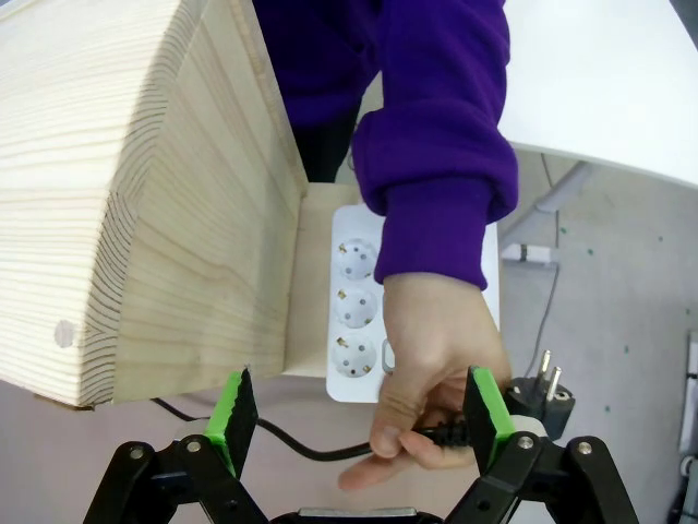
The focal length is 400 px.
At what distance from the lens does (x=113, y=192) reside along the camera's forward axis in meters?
0.101

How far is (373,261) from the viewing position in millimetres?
349

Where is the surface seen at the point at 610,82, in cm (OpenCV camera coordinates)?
(43.8, -31.6, 50.7)

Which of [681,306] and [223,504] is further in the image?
[681,306]

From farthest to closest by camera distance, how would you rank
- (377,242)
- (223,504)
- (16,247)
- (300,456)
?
1. (300,456)
2. (377,242)
3. (16,247)
4. (223,504)

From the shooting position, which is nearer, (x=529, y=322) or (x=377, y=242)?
(x=377, y=242)

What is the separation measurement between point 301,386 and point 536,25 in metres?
0.676

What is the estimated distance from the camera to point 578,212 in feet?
4.468

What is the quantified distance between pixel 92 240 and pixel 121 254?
0.045ft

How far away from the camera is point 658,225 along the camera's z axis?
133.8cm

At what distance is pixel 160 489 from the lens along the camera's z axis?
86mm

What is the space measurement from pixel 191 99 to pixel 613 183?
1.745 metres

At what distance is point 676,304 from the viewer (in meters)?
1.259

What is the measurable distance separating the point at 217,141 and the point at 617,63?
2.335 ft

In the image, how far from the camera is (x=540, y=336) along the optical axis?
1.260 metres

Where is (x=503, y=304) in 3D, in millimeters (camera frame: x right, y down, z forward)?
(533, 117, 1296)

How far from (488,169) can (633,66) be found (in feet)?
1.995

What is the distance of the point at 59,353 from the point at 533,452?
0.131 meters

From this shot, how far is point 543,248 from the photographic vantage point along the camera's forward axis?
52.00 inches

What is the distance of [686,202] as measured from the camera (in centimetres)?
136.1

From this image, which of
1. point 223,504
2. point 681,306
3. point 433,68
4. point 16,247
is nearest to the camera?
point 223,504

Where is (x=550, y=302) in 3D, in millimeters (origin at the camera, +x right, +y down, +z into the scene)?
(718, 117, 1286)

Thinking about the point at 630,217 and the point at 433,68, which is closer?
the point at 433,68
